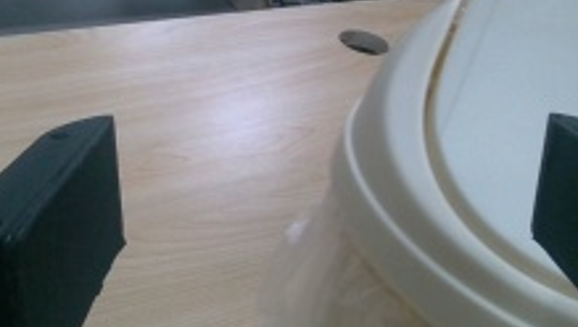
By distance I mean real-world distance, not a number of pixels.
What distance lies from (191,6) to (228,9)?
0.130 metres

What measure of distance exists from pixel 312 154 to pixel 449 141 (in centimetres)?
25.0

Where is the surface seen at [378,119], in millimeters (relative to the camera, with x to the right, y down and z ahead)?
(24, -12, 155)

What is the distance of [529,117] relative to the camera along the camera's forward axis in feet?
0.504

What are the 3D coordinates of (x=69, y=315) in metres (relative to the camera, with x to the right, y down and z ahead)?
(-0.030, 0.021, 0.079)

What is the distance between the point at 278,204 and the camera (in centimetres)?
34.9

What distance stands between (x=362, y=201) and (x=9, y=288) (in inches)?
4.04

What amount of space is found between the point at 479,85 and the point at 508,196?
0.104ft

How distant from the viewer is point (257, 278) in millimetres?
301

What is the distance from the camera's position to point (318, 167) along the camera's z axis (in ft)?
1.258

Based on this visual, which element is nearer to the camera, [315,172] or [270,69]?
[315,172]

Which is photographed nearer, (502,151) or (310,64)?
(502,151)

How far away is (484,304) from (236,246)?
19.9 cm

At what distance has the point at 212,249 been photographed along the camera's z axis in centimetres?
31.0

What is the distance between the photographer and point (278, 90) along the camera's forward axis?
0.450m

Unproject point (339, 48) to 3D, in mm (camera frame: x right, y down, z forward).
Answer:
(46, -108, 530)

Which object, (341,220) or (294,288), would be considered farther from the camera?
(294,288)

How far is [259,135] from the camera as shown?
40.0cm

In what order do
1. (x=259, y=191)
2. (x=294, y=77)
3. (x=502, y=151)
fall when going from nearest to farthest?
(x=502, y=151) < (x=259, y=191) < (x=294, y=77)

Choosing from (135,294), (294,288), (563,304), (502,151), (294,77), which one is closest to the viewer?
(563,304)

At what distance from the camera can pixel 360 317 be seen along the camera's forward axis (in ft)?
0.525

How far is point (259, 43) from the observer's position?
0.510 metres

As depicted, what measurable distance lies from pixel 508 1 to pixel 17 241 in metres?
0.139
